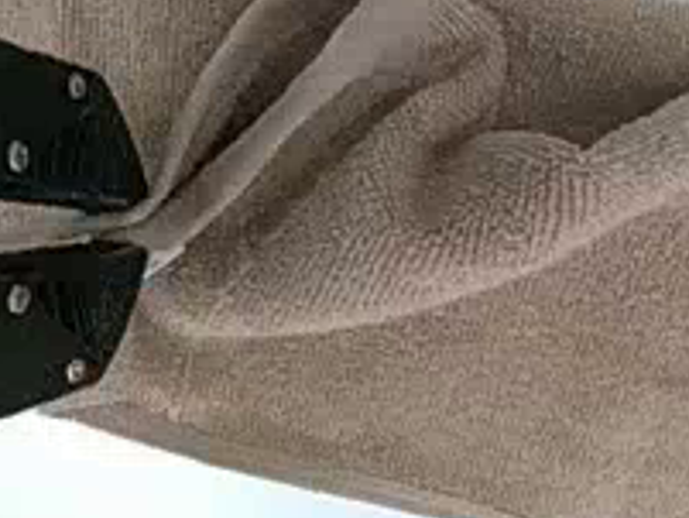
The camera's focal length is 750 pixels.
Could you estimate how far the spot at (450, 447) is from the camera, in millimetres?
Somewhere near 239mm.
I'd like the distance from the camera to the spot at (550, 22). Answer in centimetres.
Roughly 17.8cm.
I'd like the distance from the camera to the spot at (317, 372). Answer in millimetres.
Close to 234mm.
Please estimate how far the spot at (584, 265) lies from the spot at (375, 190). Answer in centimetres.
Somewhere around 7.6cm.
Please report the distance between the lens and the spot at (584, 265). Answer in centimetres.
Approximately 20.7cm.
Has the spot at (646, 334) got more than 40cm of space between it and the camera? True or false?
False
